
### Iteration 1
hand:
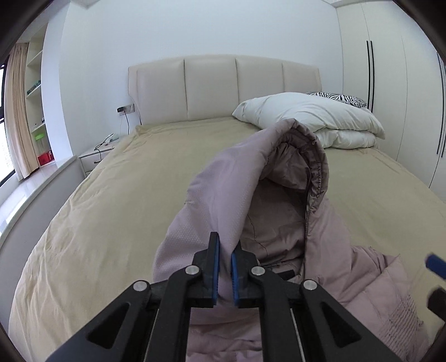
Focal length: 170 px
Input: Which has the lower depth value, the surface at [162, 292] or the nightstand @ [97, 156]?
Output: the surface at [162, 292]

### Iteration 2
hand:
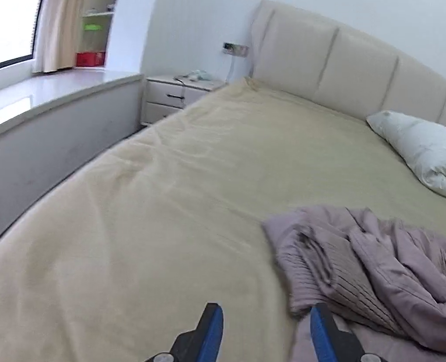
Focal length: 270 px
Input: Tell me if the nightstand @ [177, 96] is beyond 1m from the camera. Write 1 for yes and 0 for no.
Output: 1
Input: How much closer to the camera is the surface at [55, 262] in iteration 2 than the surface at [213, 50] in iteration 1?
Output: 0.899m
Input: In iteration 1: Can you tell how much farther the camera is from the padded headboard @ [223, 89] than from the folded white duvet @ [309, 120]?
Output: approximately 0.620m

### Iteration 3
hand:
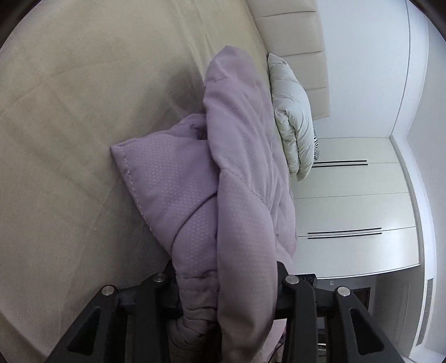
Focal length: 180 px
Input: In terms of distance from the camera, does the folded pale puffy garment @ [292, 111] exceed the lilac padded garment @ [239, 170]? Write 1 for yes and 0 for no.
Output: 1
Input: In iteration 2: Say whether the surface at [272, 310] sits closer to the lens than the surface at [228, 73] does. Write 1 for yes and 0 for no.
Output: 1
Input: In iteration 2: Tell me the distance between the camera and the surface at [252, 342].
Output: approximately 0.229m
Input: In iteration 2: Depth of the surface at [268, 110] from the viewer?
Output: approximately 1.165m
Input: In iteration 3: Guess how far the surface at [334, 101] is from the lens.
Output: approximately 1.775m
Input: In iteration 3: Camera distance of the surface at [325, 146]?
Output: approximately 2.225m
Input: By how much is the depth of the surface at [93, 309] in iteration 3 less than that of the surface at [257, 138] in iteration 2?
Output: 0.743m
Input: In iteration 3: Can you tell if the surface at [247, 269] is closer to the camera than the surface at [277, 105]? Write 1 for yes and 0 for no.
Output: 1
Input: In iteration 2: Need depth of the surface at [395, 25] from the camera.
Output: approximately 1.403m
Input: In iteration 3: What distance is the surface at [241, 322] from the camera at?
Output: approximately 0.056m
